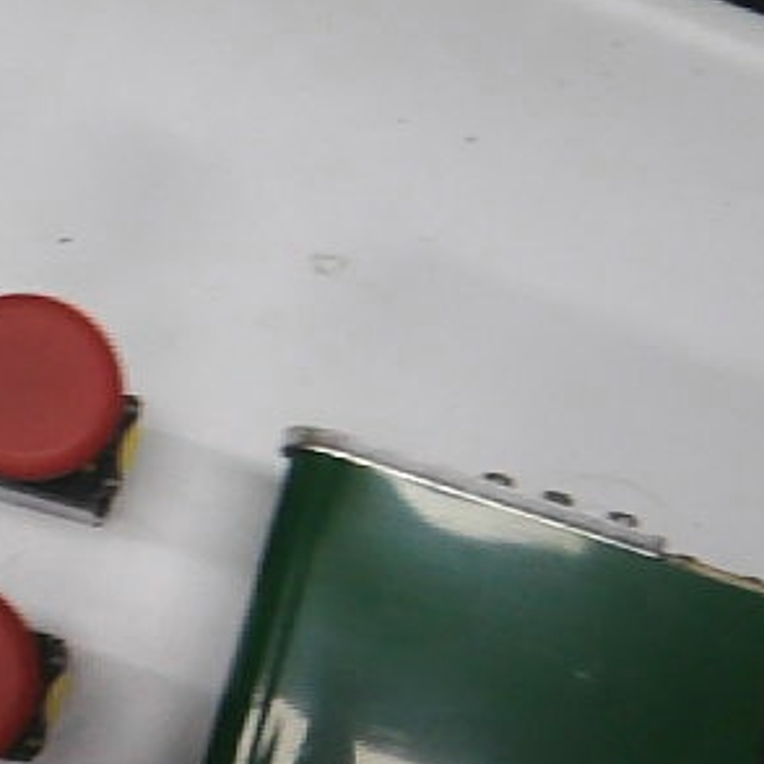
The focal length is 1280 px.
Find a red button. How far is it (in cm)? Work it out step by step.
Pixel: (22, 378)
Opposite edges: (27, 294), (27, 479)
Apparent size = 479 − 294 = 185 px
Physical size ≈ 3.7 cm
Distance = focal length × physical size ÷ apparent size = 1280 × 3.7 ÷ 185 = 25.6 cm
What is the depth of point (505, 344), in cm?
34.8
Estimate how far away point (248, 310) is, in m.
0.340
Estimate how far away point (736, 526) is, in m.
0.346
